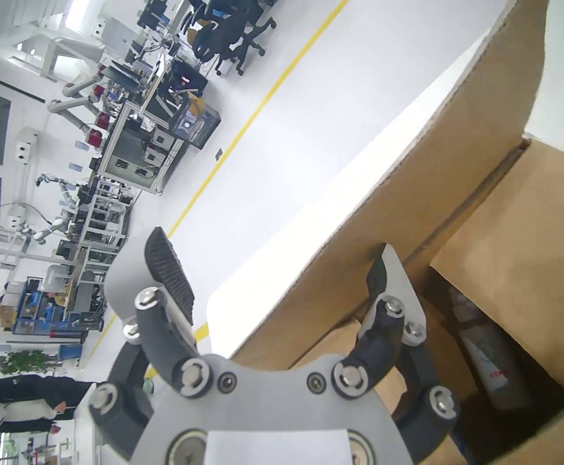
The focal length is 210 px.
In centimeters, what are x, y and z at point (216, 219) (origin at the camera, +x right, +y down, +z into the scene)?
(-54.0, -14.3, 195.3)

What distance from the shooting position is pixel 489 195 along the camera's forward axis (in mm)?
152

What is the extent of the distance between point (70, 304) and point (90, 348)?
1.07 meters

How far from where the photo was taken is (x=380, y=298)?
0.09 m

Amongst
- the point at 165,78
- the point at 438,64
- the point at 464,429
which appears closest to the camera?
the point at 464,429

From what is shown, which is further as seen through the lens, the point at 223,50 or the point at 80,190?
the point at 80,190

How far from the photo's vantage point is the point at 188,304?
11.5cm

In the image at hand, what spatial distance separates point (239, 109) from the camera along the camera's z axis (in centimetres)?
220.6

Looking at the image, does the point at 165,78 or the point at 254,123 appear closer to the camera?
the point at 254,123

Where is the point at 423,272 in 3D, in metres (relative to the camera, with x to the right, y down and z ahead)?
(0.148, 0.038, 0.203)

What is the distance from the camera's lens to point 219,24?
82.18 inches

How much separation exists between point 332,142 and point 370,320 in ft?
4.40

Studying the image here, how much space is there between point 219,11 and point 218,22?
6.64 inches

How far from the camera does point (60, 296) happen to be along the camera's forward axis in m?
3.87

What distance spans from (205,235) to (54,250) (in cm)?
396.6

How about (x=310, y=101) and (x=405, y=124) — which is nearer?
(x=405, y=124)

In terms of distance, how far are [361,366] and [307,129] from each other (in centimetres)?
157.3

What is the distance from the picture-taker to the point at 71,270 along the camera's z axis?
3920 mm

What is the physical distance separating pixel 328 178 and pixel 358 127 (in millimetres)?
316

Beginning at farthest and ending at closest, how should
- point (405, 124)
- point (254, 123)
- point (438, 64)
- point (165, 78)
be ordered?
point (165, 78)
point (254, 123)
point (438, 64)
point (405, 124)

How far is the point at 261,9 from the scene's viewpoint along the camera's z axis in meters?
2.46

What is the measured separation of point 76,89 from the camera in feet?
8.39

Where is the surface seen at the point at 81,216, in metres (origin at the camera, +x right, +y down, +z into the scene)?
(-3.833, -0.350, 3.991)
